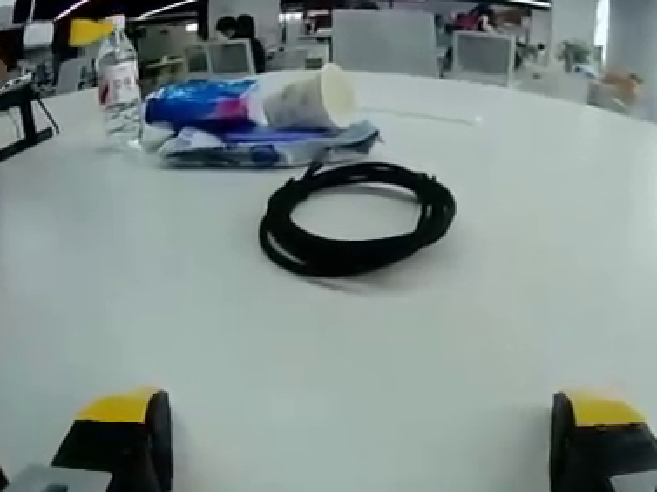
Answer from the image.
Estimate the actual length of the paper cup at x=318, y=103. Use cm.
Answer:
9.6 centimeters
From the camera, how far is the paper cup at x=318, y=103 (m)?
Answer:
0.358 meters
